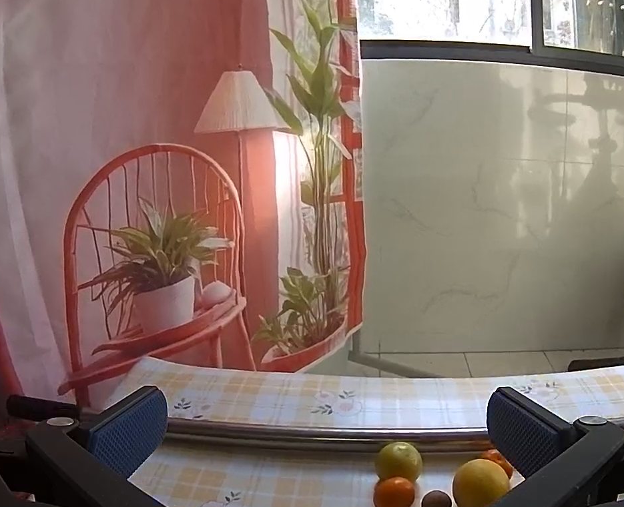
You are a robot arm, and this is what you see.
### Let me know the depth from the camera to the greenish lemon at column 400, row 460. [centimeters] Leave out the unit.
45.6

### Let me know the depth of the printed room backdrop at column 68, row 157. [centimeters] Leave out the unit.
68.2

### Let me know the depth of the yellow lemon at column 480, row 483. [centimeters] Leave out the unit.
39.7

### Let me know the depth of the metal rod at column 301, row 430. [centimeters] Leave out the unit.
52.5

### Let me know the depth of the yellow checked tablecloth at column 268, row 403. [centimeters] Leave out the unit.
62.3

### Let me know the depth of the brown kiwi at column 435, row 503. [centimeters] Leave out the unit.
41.5

